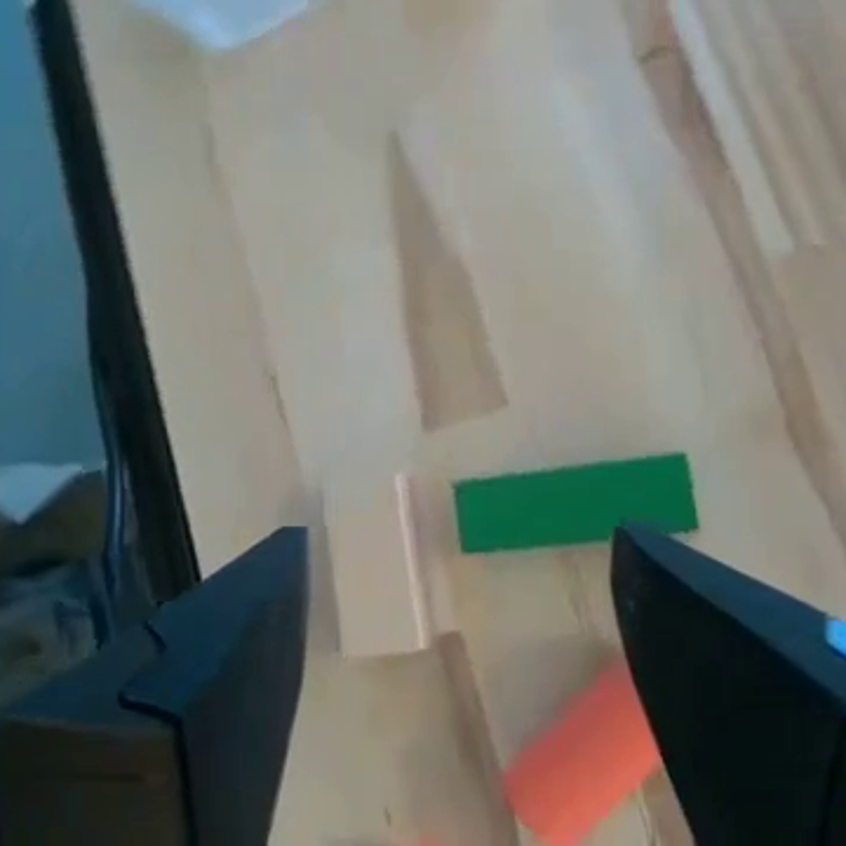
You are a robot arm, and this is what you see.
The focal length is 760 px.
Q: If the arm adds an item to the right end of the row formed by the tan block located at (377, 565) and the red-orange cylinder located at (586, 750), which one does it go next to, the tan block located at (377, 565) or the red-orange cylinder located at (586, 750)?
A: the red-orange cylinder
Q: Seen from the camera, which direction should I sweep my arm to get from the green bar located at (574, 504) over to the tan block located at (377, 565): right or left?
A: left
